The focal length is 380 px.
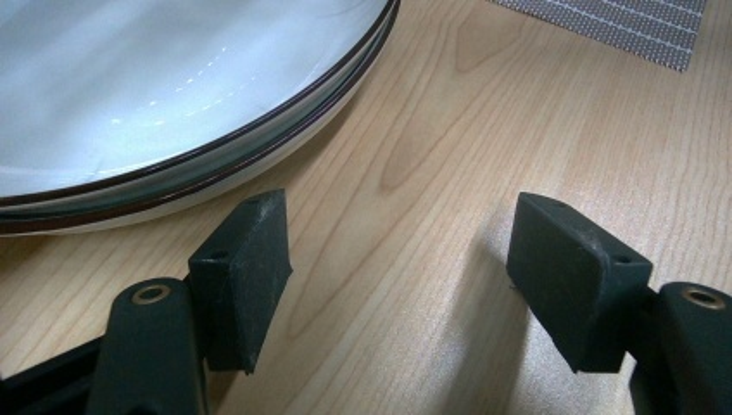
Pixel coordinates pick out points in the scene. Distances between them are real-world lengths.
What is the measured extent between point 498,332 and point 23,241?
13.6 cm

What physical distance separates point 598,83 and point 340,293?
0.12 meters

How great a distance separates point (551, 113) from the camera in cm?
13.1

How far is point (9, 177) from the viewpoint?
0.10 m

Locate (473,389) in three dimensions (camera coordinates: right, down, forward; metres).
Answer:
(0.026, 0.044, 0.091)

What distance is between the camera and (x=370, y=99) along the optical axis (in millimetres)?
133

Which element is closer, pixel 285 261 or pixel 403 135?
pixel 285 261

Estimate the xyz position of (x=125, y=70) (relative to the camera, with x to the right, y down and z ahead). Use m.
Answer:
(-0.081, -0.046, 0.124)

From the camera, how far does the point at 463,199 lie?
11.5 cm

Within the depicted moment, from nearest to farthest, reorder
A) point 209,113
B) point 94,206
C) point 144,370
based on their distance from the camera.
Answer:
point 144,370
point 94,206
point 209,113

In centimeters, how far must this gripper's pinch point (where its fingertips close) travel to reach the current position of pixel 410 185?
1.5

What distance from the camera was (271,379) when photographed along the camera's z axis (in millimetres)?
92

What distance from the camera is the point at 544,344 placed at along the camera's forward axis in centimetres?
9.6

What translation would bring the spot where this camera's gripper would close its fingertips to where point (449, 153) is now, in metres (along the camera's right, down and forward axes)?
(0.018, -0.026, 0.009)

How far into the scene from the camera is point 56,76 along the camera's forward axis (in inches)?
4.80

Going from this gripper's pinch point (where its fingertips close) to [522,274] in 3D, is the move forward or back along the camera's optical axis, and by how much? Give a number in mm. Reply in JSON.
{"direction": "back", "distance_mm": 24}

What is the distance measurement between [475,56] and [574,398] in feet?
0.39

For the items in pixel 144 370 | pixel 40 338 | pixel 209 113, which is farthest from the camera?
pixel 209 113

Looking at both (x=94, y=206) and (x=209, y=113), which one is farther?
(x=209, y=113)

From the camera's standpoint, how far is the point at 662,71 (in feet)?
0.46

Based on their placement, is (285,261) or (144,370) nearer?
(144,370)

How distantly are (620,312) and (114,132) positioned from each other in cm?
13.7

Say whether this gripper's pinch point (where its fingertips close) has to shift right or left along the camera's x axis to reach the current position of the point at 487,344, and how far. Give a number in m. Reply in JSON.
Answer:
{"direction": "right", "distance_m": 0.022}

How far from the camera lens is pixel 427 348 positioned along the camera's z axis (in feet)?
0.31

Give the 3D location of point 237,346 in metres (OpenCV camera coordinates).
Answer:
(-0.023, 0.024, 0.066)

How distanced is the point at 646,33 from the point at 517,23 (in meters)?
0.05

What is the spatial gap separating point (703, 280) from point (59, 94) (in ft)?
0.66
